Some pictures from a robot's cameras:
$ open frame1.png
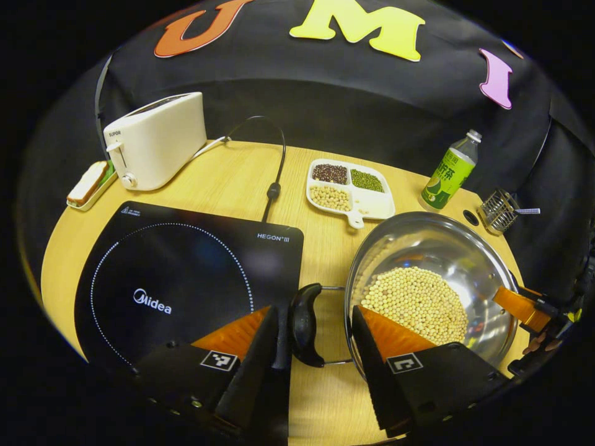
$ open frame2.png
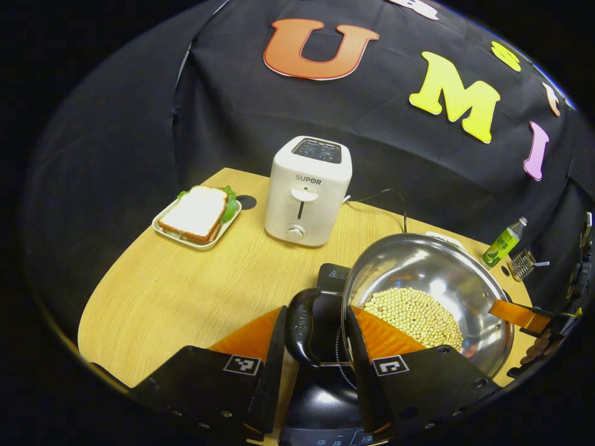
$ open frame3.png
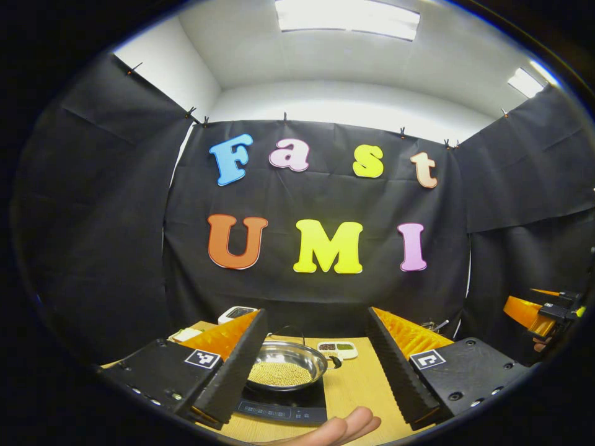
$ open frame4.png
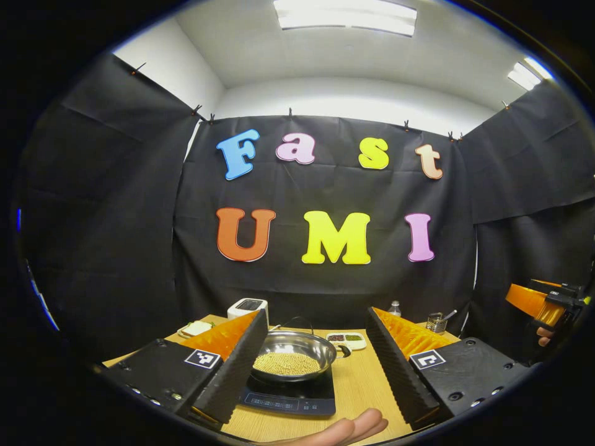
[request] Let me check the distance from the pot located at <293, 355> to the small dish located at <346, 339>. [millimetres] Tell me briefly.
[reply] Approximately 258 mm.
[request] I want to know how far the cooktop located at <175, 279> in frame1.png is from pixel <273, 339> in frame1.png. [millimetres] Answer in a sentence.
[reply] They're about 107 mm apart.
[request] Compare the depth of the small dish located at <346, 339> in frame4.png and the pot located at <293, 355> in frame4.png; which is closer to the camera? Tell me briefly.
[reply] The pot.
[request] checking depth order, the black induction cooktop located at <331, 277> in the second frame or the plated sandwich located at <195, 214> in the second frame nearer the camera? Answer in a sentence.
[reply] I'd say the black induction cooktop.
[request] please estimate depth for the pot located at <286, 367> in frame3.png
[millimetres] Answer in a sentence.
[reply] I'd say 464 mm.
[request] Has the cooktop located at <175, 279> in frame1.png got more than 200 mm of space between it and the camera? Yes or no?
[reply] No.
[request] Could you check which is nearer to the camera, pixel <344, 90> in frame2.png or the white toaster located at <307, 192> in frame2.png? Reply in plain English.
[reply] The white toaster located at <307, 192> in frame2.png, by the look of it.
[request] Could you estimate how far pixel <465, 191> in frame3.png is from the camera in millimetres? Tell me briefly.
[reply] Maybe 935 mm.
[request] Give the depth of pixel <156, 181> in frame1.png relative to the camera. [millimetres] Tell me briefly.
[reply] 267 mm from the camera.
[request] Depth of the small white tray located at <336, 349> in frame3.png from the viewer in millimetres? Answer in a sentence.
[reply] The camera is 622 mm from the small white tray located at <336, 349> in frame3.png.
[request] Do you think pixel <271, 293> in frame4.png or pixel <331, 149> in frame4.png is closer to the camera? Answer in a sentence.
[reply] That would be pixel <271, 293> in frame4.png.
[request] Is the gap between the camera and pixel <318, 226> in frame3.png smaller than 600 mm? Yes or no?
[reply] No.
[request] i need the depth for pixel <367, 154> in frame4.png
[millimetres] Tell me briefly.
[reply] 1038 mm from the camera.
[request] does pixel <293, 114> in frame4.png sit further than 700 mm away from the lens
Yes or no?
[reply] Yes.
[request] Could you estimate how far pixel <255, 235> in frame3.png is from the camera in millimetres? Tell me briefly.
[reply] Roughly 959 mm from the viewpoint.
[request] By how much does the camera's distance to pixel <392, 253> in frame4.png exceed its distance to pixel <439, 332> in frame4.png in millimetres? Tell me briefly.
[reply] 385 mm, approximately.
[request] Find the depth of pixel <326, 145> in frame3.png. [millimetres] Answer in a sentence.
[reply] I'd estimate 1092 mm.
